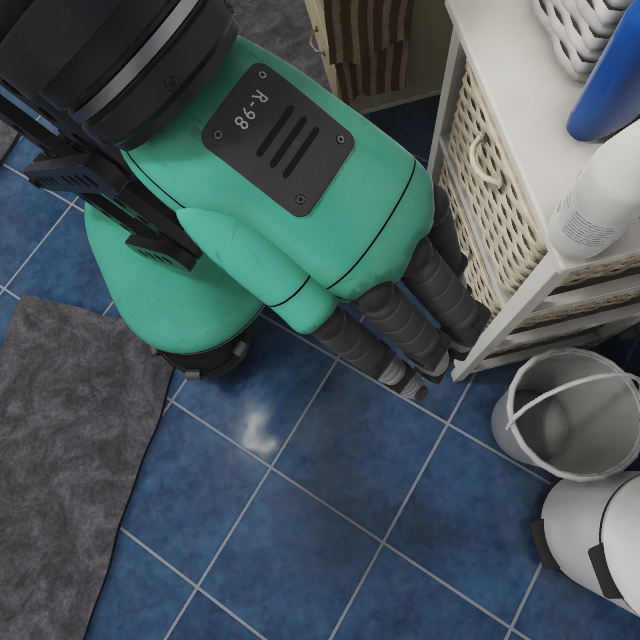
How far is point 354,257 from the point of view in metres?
0.16

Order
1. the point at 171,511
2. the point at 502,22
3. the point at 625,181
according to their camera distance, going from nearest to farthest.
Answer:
the point at 625,181, the point at 502,22, the point at 171,511

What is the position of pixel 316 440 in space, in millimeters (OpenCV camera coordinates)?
(-8, 284, 1157)

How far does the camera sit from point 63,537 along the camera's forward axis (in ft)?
3.75

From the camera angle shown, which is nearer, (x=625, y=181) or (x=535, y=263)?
(x=625, y=181)

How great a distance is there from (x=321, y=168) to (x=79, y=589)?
1268 mm

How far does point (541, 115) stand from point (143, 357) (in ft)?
3.43

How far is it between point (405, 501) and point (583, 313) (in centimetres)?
54.7

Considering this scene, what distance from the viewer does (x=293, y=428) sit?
3.844 feet

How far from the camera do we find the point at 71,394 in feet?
4.08

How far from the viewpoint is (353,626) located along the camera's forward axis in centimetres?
103.7

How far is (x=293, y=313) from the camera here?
0.17m

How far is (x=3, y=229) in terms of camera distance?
1.42m

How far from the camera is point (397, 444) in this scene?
113.6 centimetres

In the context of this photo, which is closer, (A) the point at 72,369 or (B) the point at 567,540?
(B) the point at 567,540

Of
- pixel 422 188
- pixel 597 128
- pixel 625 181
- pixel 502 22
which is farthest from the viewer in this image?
pixel 502 22

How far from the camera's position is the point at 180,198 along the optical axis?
0.505 feet

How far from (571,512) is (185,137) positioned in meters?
0.99

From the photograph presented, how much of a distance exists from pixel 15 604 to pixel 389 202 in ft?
4.48

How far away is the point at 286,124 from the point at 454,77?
24.61 inches

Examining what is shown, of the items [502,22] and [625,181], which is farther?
[502,22]

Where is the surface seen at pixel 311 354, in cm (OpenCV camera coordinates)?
(-2.1, 8.6, 121.9)

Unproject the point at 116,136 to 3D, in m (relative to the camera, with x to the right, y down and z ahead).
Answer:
(-0.058, -0.052, 0.139)
